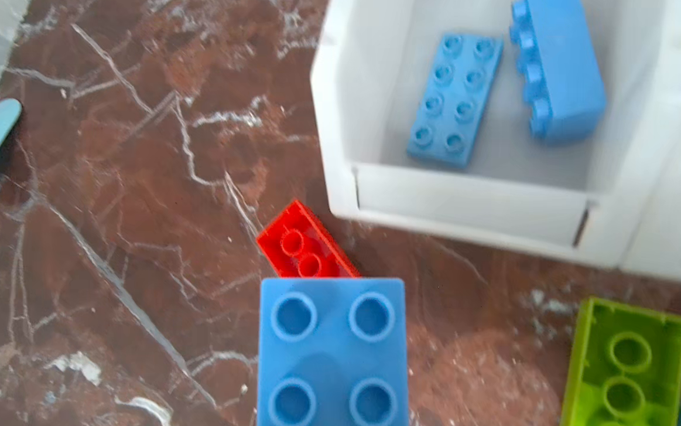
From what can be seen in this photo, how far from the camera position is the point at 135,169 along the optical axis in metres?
0.288

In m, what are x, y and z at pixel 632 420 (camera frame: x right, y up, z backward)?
(0.111, -0.074, -0.151)

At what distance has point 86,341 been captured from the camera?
10.50 inches

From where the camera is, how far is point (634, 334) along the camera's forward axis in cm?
15.6

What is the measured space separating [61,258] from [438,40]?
0.989 ft

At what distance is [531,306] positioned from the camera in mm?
185

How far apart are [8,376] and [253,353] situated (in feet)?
0.695

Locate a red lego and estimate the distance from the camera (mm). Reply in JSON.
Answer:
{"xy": [302, 244], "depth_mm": 211}

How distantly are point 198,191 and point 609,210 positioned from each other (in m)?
0.226

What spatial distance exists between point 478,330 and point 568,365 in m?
0.039

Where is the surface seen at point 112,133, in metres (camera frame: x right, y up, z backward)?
(-0.177, 0.057, -0.303)

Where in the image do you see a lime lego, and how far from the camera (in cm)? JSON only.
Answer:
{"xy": [621, 394], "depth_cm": 15.4}

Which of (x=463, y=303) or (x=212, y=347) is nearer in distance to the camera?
(x=463, y=303)

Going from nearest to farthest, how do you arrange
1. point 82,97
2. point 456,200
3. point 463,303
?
1. point 456,200
2. point 463,303
3. point 82,97

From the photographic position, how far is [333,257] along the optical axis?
205 millimetres

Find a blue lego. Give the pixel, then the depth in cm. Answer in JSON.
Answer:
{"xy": [330, 363], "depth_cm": 8.2}

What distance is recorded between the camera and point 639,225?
0.140 meters

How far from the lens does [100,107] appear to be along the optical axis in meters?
0.314

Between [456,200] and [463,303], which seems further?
[463,303]

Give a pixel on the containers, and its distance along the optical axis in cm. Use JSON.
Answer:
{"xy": [466, 217], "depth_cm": 16.8}

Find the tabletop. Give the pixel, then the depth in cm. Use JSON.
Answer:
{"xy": [84, 363], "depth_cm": 26.4}

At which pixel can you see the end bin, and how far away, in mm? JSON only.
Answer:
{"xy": [342, 58], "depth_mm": 159}

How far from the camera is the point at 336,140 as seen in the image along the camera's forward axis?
17.1 cm
